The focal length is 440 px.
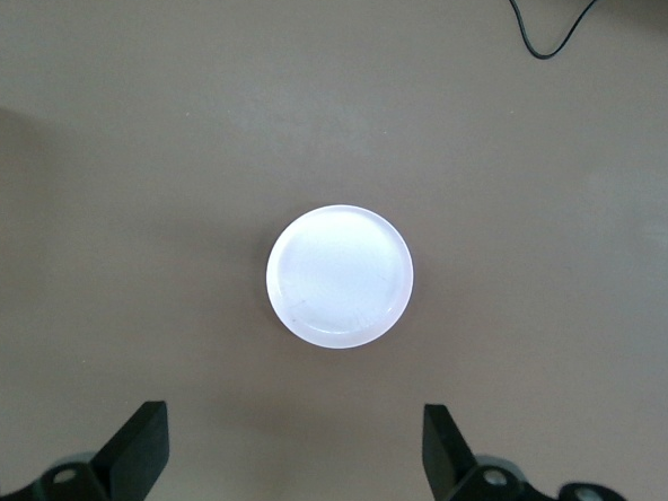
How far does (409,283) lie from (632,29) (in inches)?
16.36

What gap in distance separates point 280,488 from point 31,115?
1.925 ft

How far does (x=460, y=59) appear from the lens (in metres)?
0.534

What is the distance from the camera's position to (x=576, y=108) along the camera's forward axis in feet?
1.809

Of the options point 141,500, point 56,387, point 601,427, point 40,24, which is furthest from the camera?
point 601,427

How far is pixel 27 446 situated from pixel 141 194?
0.386 metres

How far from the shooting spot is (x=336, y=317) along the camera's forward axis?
22.67 inches

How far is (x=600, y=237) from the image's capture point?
1.907 feet

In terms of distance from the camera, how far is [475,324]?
1.941 feet

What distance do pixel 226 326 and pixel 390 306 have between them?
21.8 cm

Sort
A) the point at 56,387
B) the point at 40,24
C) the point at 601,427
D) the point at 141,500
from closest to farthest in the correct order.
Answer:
the point at 141,500
the point at 40,24
the point at 56,387
the point at 601,427

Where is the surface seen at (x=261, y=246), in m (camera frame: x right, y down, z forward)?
(-0.093, -0.005, 0.558)

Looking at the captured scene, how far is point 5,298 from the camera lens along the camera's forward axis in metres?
0.550

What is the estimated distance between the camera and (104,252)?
54.8 centimetres

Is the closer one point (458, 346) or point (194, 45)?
point (194, 45)

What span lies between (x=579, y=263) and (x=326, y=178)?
357 mm

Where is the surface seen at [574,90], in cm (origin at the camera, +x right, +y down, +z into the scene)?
(30.1, -20.0, 54.8)

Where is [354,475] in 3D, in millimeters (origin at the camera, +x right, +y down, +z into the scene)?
(30, 323, 619)

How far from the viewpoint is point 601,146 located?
561mm

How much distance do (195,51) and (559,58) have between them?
1.452ft

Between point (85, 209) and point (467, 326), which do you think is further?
point (467, 326)

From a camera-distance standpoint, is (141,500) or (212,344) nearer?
(141,500)

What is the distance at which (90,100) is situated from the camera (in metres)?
0.518
